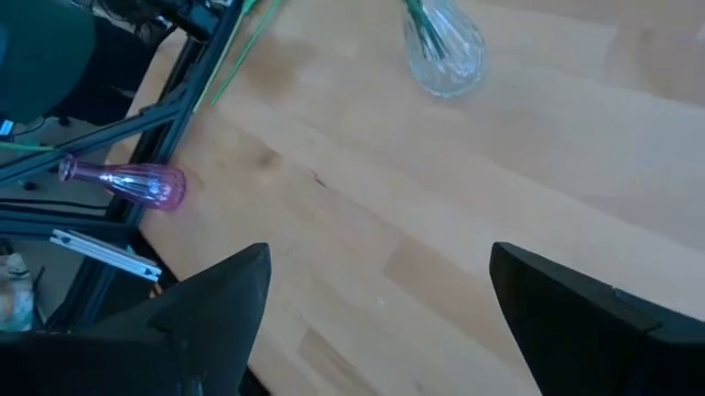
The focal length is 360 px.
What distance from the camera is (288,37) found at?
494 millimetres

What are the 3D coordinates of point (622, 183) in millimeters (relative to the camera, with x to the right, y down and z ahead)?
(205, -10, 268)

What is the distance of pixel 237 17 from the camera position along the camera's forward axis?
1.818 ft

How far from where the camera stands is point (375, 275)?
0.36m

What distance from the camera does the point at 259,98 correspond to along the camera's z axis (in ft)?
1.65

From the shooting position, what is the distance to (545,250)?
0.943 ft

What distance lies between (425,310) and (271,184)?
0.815ft

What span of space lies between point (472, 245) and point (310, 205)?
0.19m

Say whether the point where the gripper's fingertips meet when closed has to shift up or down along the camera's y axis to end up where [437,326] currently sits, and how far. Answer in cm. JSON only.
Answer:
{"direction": "down", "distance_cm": 9.8}

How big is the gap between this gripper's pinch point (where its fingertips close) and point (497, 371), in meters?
0.25

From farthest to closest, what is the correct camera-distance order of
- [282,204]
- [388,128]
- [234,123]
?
1. [234,123]
2. [282,204]
3. [388,128]

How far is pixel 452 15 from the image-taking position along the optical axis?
0.949ft

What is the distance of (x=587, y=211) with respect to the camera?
0.908 feet

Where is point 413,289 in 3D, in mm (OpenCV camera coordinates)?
(59, 89, 339)

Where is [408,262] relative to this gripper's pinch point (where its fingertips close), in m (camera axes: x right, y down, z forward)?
(0.045, 0.045, 0.238)

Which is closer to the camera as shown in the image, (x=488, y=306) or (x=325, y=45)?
(x=488, y=306)

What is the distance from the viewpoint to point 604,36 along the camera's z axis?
29.0cm

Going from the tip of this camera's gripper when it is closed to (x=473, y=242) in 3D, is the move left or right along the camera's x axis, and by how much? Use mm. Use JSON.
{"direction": "right", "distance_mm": 98}

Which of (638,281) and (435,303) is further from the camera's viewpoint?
(435,303)

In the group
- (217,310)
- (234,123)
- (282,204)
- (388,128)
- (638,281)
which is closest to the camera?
(217,310)

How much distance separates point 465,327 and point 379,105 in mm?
240

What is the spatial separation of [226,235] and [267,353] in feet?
0.54

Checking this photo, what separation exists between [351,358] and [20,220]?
47.7 centimetres

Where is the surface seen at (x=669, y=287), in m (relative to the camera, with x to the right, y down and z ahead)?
(0.219, 0.063, 0.245)

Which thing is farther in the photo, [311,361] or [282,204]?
[282,204]

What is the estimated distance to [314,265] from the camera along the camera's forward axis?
0.41 m

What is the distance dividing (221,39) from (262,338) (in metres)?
0.44
